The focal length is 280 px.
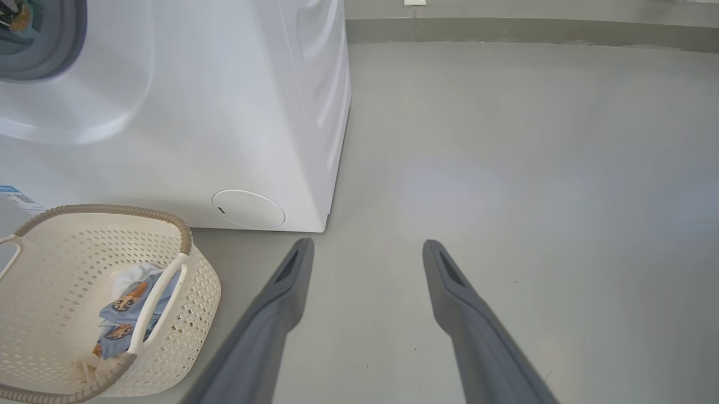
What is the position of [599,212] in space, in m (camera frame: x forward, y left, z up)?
(0.462, -0.416, -0.021)

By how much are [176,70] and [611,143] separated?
2.503ft

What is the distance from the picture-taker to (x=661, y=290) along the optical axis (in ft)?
1.23

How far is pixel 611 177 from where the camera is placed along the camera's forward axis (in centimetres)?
50.7

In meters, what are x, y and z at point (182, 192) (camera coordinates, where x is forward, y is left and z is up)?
(0.393, 0.253, 0.012)

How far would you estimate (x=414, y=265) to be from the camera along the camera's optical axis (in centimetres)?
42.7

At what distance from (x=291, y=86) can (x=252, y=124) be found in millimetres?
56

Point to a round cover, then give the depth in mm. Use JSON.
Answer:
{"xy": [248, 209], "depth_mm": 416}

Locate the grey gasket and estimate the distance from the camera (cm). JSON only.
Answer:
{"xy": [55, 51], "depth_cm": 24.2}

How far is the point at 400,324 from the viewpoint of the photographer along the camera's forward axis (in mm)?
378

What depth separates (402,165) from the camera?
556mm

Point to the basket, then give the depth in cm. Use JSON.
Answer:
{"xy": [112, 211], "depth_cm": 36.6}

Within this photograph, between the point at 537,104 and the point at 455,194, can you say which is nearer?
the point at 455,194

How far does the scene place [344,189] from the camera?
52.5cm

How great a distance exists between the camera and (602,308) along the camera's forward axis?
369 mm

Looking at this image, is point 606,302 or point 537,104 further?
point 537,104

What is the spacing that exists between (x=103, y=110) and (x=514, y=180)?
2.050 feet

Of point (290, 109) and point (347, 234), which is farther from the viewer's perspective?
point (347, 234)

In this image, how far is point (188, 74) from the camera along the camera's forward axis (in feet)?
0.79

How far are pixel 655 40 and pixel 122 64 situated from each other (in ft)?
4.26
